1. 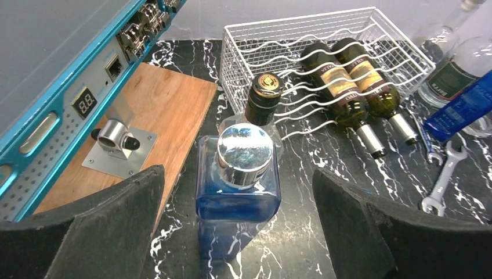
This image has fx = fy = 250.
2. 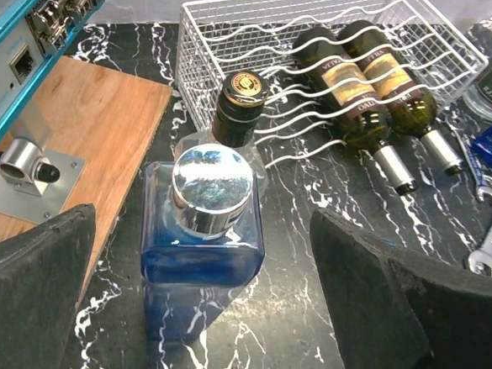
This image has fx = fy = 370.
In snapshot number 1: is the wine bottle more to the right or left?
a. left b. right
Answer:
b. right
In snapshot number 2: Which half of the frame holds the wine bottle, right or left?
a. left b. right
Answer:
b. right
